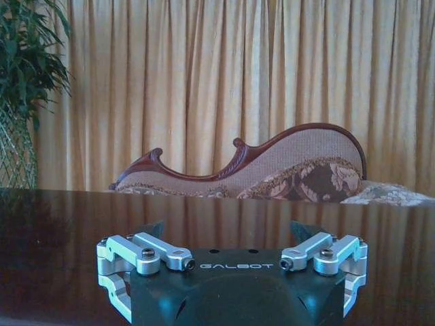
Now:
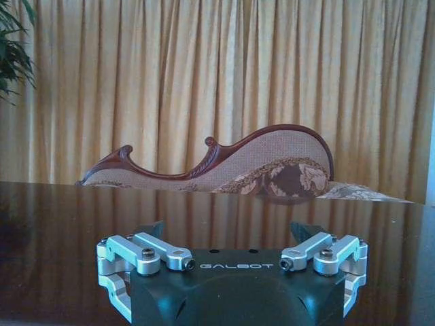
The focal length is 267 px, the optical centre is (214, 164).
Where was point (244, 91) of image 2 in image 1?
[270, 90]
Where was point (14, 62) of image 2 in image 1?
[52, 73]
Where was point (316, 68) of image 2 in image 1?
[345, 63]
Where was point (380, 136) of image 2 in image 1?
[416, 132]
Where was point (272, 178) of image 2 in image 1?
[302, 179]
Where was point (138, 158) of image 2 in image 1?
[168, 160]
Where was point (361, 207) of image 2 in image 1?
[403, 214]
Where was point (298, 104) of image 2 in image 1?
[327, 101]
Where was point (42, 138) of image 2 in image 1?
[77, 143]
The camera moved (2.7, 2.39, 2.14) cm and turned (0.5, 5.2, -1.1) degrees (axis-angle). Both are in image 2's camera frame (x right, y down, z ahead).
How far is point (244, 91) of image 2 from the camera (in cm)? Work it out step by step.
Match in image 1: (270, 90)
Lens distortion: small
Without the rotation = (270, 90) rotated by (-0.5, -5.2, 1.1) degrees = (246, 94)
Parallax in y = 94 - 91 = 3 px, too small to triangulate
Estimated depth ≈ 228.3 cm
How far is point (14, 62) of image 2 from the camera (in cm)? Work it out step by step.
Match in image 1: (52, 73)
Lens distortion: small
Without the rotation = (52, 73) rotated by (-0.5, -5.2, 1.1) degrees = (19, 67)
Parallax in x = 19 - 14 = 5 px, too small to triangulate
Estimated depth ≈ 188.2 cm
